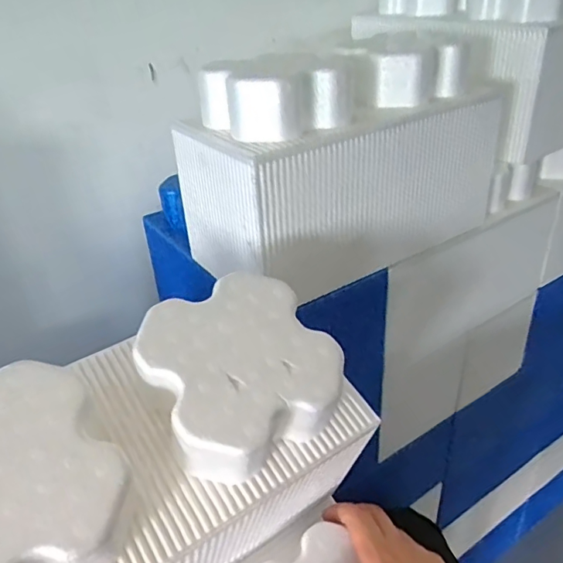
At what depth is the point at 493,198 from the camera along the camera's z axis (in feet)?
1.993

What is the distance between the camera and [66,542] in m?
0.252

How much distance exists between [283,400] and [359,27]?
596 mm

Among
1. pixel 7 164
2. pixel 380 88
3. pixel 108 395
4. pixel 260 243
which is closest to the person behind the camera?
pixel 108 395

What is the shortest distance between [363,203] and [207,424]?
0.866ft

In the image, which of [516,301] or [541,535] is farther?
[541,535]

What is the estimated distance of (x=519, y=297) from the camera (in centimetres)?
72.9

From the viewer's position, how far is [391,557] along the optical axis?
1.260 ft

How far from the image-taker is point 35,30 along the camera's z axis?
1.879 feet

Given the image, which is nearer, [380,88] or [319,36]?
[380,88]

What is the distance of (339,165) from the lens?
0.455 metres

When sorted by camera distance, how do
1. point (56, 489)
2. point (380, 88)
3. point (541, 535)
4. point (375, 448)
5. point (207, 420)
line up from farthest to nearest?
point (541, 535)
point (375, 448)
point (380, 88)
point (207, 420)
point (56, 489)

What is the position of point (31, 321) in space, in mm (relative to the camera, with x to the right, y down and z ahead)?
(-333, 53, 700)

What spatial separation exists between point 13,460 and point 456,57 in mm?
485

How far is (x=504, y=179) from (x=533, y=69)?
0.118 meters

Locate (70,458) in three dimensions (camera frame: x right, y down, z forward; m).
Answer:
(-0.111, 0.093, 0.276)

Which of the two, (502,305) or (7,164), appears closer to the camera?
(7,164)

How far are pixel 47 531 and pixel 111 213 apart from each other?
0.498m

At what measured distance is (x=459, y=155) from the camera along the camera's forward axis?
1.725 ft

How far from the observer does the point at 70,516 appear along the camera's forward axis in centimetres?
25.9

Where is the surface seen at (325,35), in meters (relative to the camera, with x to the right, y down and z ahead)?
(0.060, -0.338, 0.725)

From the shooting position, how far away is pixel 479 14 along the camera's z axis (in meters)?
0.607

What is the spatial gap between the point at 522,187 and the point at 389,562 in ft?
1.573
